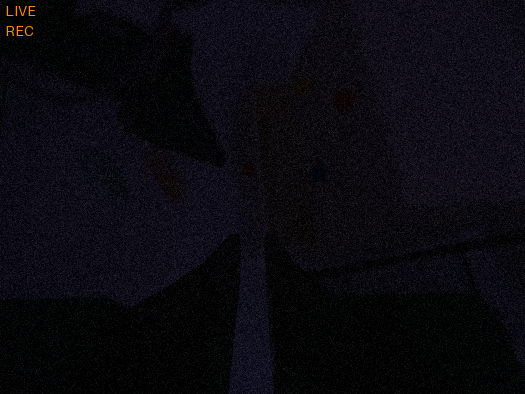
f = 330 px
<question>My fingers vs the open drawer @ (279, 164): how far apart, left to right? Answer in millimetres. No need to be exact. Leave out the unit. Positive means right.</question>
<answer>29</answer>
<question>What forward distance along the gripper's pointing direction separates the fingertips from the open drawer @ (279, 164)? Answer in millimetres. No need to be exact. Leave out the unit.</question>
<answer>265</answer>
